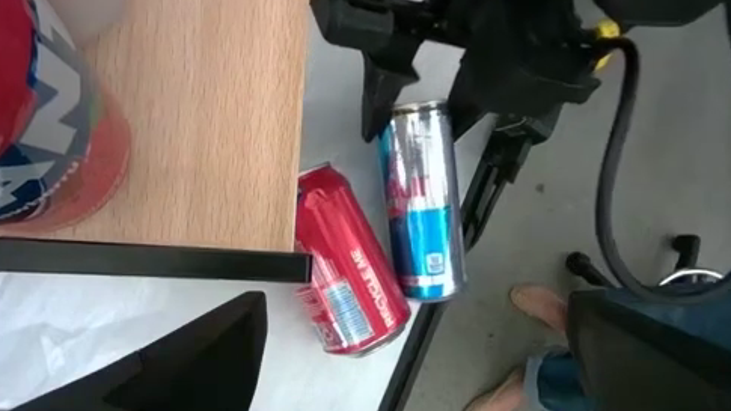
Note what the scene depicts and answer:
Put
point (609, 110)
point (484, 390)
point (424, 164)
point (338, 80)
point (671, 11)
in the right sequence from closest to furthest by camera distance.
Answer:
1. point (671, 11)
2. point (424, 164)
3. point (338, 80)
4. point (484, 390)
5. point (609, 110)

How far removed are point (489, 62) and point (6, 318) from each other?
0.326 m

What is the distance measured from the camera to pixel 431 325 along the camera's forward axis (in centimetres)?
38.6

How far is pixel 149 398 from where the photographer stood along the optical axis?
61 millimetres

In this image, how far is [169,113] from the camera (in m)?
0.204

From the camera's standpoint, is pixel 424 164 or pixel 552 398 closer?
pixel 424 164

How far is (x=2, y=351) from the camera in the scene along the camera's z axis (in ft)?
0.988

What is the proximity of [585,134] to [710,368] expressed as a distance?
152.5cm

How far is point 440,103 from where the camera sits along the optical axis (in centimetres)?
31.7

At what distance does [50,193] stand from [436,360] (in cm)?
121.3

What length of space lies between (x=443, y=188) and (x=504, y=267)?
1.075m

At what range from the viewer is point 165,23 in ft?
0.680

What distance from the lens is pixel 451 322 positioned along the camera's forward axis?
49.89 inches

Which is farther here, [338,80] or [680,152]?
[680,152]

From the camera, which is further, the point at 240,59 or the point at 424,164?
the point at 424,164

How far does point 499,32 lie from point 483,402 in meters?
1.198

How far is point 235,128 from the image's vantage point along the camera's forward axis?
8.30 inches

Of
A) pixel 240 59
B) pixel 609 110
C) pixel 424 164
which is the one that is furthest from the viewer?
pixel 609 110

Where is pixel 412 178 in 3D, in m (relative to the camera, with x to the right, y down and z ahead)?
(0.030, -0.017, 0.318)

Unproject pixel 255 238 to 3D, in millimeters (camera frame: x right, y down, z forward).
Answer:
(-47, 14, 208)

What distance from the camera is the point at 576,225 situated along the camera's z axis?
1.414 m

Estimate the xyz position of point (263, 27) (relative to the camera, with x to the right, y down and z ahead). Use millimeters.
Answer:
(-45, -79, 219)
